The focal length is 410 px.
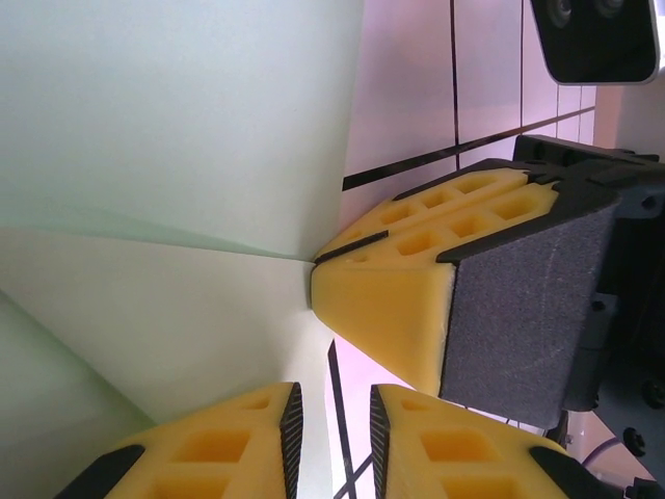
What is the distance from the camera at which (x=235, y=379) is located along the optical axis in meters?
0.098

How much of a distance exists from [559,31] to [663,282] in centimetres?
7.3

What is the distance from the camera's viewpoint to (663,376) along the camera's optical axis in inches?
3.79

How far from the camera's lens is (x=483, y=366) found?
0.096 metres

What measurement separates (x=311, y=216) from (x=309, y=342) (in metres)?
0.036

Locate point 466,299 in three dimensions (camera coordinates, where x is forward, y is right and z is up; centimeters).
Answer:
(8.9, 2.9, -1.0)

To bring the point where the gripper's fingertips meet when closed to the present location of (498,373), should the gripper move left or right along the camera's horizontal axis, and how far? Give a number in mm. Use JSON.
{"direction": "right", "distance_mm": 38}

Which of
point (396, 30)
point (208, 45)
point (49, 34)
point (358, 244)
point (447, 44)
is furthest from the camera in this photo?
point (447, 44)

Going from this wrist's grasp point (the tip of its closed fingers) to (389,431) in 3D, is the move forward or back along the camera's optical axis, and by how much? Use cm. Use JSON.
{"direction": "back", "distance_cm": 2.1}

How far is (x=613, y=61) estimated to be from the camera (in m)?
0.104

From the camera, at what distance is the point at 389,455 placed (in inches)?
2.91

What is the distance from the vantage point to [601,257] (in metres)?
0.087

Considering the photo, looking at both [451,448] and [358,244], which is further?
[358,244]

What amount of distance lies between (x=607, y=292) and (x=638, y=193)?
29 mm

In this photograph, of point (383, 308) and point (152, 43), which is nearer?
point (152, 43)

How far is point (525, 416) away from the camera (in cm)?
10.2

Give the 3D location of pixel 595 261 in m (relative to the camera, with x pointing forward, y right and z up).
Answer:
(0.087, 0.057, -0.002)

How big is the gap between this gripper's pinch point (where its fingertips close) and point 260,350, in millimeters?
23

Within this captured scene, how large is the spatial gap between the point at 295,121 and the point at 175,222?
0.042 meters

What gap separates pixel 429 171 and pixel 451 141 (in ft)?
0.078

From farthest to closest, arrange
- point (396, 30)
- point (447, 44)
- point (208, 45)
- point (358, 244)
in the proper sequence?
point (447, 44) → point (396, 30) → point (358, 244) → point (208, 45)

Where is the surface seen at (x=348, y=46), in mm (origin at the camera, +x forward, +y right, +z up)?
(119, 5, 60)

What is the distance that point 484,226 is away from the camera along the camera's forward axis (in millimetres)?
97

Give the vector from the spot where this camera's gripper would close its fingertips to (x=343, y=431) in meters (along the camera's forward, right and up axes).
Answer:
(0.042, 0.003, -0.025)

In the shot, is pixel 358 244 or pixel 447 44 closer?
pixel 358 244

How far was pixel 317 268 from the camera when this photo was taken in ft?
0.364
